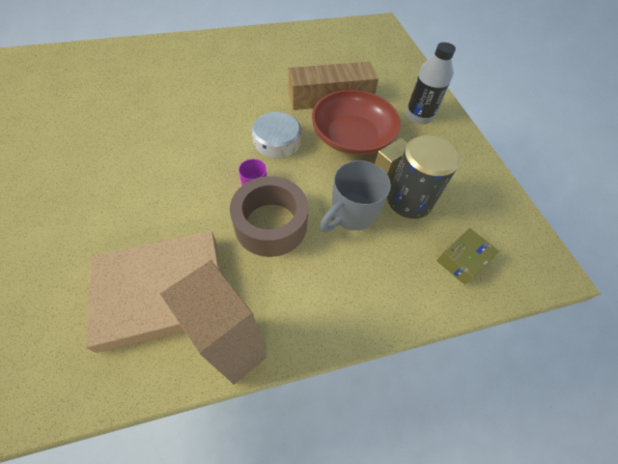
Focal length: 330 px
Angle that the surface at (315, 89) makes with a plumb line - 1 deg
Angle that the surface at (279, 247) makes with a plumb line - 0 deg
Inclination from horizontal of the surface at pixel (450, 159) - 0 deg
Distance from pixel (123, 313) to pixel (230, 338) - 0.209 m
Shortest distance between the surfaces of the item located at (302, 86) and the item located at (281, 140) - 0.049 m
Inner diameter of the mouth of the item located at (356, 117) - 0.147 m
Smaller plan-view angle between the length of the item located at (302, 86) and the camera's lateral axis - 11 deg
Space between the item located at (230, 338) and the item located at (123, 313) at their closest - 0.008 m
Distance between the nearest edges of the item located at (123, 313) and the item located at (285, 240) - 0.029 m
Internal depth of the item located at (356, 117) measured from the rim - 0.032 m
